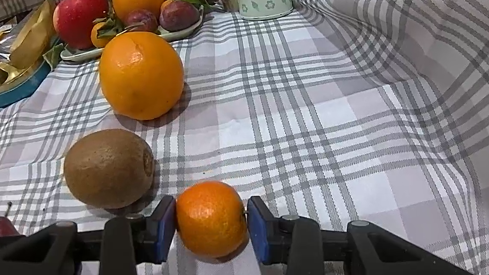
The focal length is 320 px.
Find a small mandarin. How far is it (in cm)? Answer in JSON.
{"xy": [212, 223], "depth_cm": 12.6}
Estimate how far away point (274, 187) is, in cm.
19.1
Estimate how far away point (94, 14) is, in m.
0.356
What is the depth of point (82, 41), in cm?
37.1
